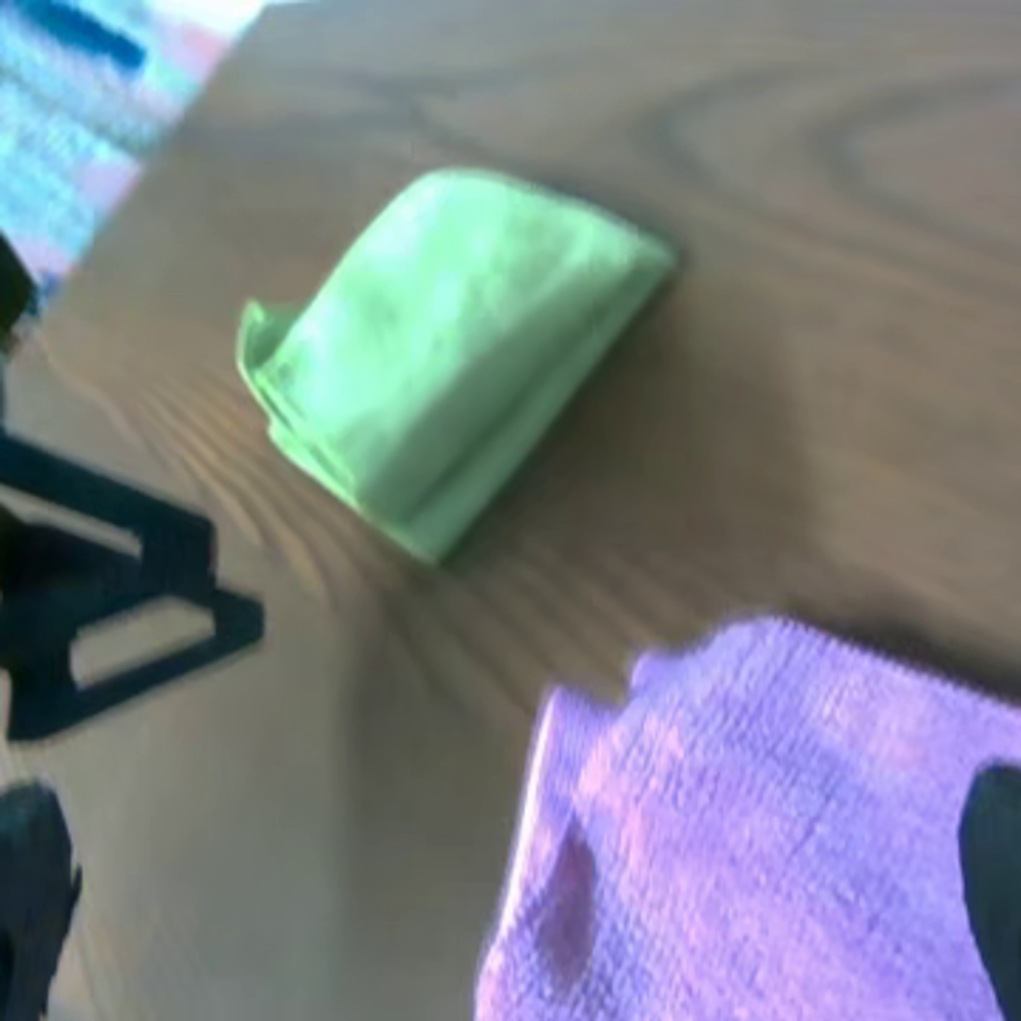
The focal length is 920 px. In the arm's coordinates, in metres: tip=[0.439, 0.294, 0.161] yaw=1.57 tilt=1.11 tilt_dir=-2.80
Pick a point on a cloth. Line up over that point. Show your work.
Cloth: at (409, 378)
Spot straight below the gripper: (843, 968)
Gap right in the picture ~ -0.126 m
Gap up in the picture ~ 0.216 m
Picture right, in the arm's axes = (cos(yaw), sin(yaw)) = (cos(1.57), sin(1.57)) = (0.001, 1.000)
Picture up, in the arm's axes = (-sin(yaw), cos(yaw)) = (-1.000, 0.001)
Move = gap right * picture right + gap up * picture up = -0.126 * (0.001, 1.000) + 0.216 * (-1.000, 0.001) = (-0.216, -0.126) m
Target = tip + move = (0.439, 0.294) + (-0.216, -0.126) = (0.223, 0.168) m
Distance to move = sqrt((-0.216)**2 + (-0.126)**2) = 0.250 m
Lined up already (within 0.02 m)? 0.250 >= 0.02, so no
